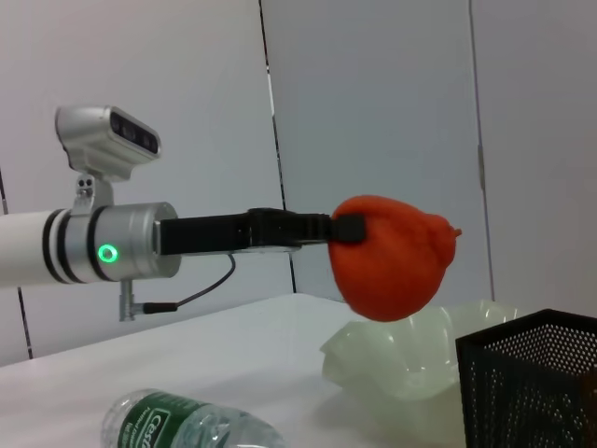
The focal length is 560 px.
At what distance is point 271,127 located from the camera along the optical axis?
0.93 metres

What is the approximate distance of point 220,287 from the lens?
89.9 cm

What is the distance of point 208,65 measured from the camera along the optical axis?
0.87 metres

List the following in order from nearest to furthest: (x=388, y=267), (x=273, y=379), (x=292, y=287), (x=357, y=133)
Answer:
(x=388, y=267) → (x=273, y=379) → (x=357, y=133) → (x=292, y=287)

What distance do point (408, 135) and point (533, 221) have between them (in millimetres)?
189

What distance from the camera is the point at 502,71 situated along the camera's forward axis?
0.56 m

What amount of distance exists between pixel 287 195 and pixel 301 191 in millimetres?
44

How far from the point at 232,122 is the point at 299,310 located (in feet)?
1.03

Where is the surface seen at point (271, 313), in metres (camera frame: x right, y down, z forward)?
(-0.050, 0.131, 0.841)

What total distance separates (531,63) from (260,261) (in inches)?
20.94

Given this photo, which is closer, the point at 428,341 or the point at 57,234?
the point at 57,234

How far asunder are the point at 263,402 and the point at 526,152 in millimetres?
344

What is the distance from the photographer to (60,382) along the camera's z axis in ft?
2.12

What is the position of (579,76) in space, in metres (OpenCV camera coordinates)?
(0.239, -0.130, 0.496)

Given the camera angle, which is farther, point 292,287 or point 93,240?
point 292,287

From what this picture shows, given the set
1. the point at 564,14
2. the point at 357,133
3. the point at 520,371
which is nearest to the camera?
the point at 520,371

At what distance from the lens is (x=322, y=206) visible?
85.5cm

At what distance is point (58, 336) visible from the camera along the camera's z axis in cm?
78.7

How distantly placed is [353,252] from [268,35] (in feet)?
2.02

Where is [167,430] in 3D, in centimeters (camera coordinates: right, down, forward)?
(-8.8, 13.1, 36.3)

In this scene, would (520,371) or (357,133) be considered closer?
(520,371)

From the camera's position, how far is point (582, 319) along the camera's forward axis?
0.31 metres

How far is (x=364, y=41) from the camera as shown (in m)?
0.72
